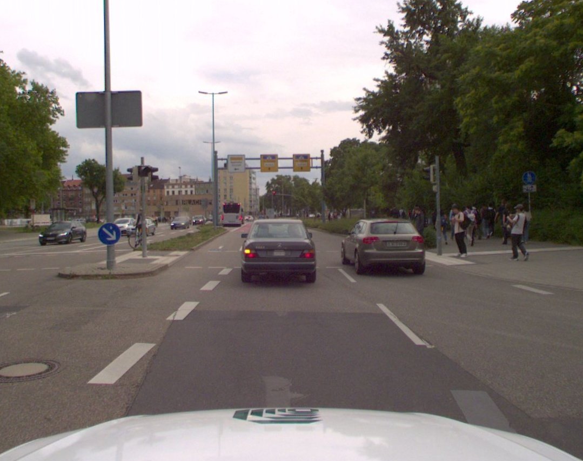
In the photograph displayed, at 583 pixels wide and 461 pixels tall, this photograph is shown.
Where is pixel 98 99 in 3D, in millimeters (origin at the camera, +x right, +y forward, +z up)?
(-5215, 13735, 3477)

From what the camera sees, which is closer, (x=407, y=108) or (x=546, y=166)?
(x=546, y=166)

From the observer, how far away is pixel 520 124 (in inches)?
931

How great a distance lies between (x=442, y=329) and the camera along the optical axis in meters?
6.98

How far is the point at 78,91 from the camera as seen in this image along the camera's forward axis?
44.8ft

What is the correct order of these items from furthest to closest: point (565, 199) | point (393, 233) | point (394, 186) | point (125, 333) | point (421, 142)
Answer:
point (394, 186) → point (421, 142) → point (565, 199) → point (393, 233) → point (125, 333)

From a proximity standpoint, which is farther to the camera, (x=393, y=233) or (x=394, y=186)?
(x=394, y=186)

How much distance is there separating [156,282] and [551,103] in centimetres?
2291

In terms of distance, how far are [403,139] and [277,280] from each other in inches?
1290

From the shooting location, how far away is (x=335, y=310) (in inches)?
326

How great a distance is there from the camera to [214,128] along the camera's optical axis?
46.3 meters

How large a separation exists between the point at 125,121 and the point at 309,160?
130ft

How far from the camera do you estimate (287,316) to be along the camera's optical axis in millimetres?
7777

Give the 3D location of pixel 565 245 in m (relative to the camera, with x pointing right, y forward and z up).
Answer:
(10.22, 20.18, -0.51)

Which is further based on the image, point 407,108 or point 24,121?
point 24,121

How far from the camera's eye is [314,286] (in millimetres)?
11089

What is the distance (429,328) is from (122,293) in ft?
18.8

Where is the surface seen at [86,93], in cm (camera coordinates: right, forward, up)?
(-551, 1367, 364)

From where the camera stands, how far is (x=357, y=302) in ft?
29.8

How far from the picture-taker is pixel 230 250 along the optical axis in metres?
20.8

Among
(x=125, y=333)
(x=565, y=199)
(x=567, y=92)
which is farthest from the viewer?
(x=567, y=92)

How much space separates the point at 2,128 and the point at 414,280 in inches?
1480

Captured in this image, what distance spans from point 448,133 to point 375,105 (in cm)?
627
